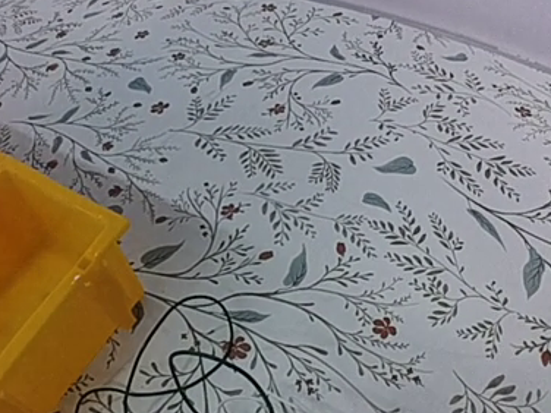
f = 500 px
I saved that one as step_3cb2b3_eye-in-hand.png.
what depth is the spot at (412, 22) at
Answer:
51.3 centimeters
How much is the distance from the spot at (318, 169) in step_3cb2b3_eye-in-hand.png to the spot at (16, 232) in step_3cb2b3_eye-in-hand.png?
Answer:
22.7 centimeters
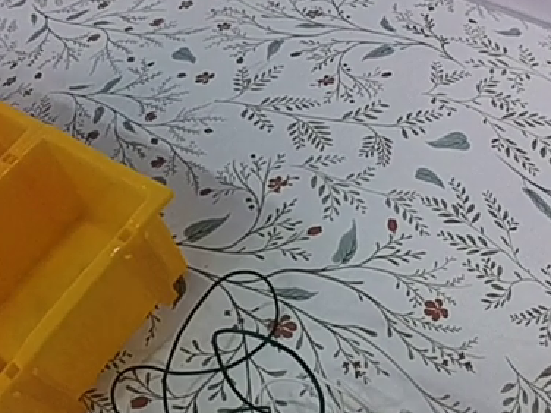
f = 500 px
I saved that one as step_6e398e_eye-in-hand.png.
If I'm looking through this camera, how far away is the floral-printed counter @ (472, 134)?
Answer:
35.2 centimeters
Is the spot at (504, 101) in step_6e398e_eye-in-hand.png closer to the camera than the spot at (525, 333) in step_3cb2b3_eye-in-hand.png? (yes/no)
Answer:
no
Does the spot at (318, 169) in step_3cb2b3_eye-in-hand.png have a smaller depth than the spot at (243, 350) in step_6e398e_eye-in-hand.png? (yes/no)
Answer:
no
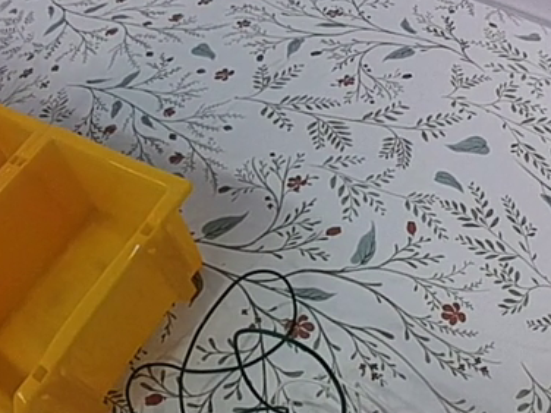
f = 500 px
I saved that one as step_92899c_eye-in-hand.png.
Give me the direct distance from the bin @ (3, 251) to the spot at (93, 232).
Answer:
6.8 centimeters
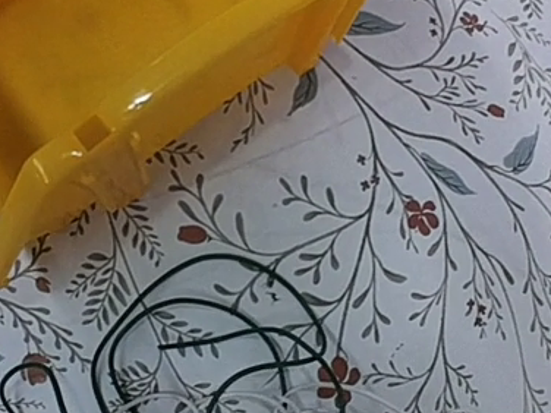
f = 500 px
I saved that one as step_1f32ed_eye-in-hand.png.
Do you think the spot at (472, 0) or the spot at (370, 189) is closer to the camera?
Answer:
the spot at (370, 189)
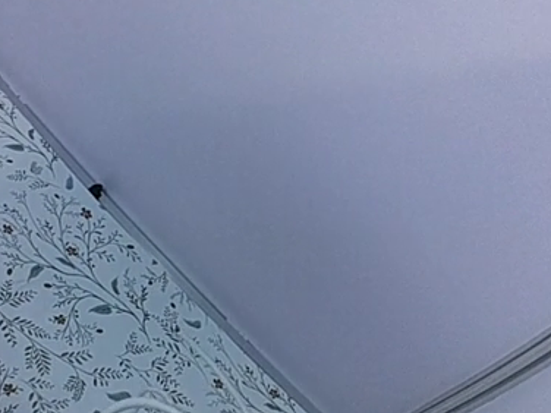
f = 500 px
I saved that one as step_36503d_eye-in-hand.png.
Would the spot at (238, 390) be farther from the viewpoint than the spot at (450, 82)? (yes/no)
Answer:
yes
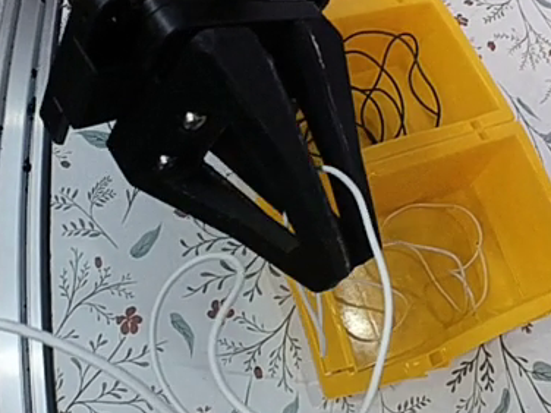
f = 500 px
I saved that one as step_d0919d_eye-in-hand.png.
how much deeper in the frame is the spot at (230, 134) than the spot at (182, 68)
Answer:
2.5 centimeters
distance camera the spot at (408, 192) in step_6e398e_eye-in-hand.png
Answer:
32.9 centimeters
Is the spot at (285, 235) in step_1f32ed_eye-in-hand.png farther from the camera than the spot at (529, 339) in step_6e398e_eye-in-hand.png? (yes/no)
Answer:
no
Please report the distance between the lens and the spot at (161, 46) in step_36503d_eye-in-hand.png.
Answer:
61.5 centimeters
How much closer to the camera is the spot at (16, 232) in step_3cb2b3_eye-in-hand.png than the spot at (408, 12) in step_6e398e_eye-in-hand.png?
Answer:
13.4 centimeters
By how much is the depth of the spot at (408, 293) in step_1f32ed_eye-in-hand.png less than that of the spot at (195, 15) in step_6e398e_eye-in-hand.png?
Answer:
30.1 centimeters
